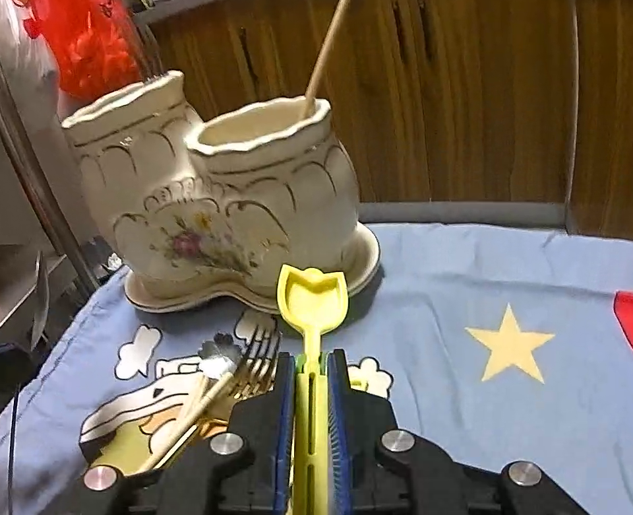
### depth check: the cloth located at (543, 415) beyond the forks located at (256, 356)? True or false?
false

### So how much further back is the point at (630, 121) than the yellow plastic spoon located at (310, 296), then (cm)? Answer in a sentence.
Subtracting the depth of the yellow plastic spoon located at (310, 296) from that of the point at (630, 121) gives 37.4 centimetres.

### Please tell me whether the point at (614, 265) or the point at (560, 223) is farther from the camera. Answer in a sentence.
Between the point at (614, 265) and the point at (560, 223), the more distant from the lens is the point at (560, 223).

